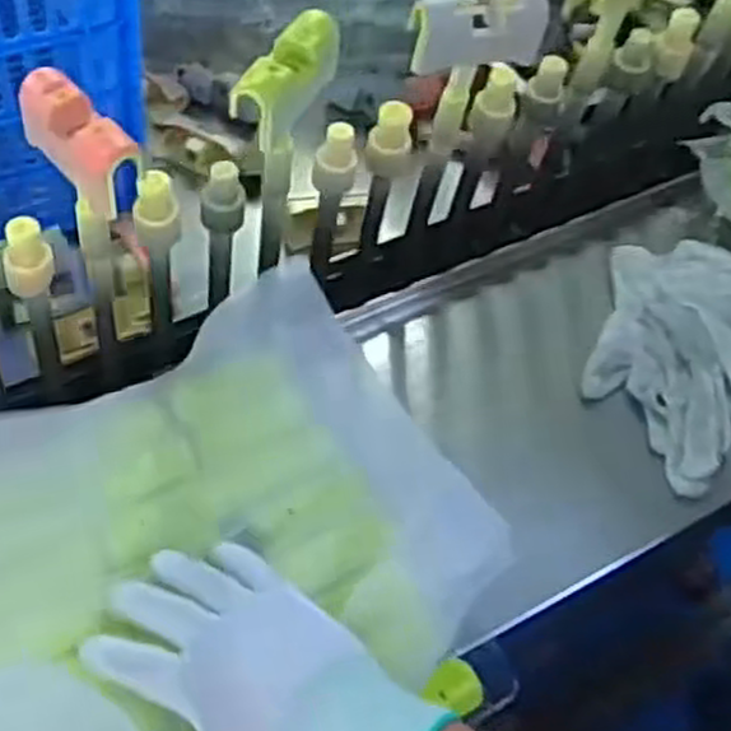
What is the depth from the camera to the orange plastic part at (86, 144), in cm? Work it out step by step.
Edges: (31, 71), (114, 219)
Real size across the line of sight ≈ 8.3 cm
Size in pixels = √((114 − 31)² + (219 − 71)²) = 170 px
Focal length ≈ 990 px
Depth = focal length × real size / size in pixels = 990 × 8.3 / 170 = 48.3 cm
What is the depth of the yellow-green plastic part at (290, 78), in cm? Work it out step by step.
Edges: (329, 14), (233, 118)
Real size across the line of sight ≈ 7.7 cm
Size in pixels = √((329 − 233)² + (118 − 14)²) = 142 px
Depth = focal length × real size / size in pixels = 990 × 7.7 / 142 = 53.7 cm
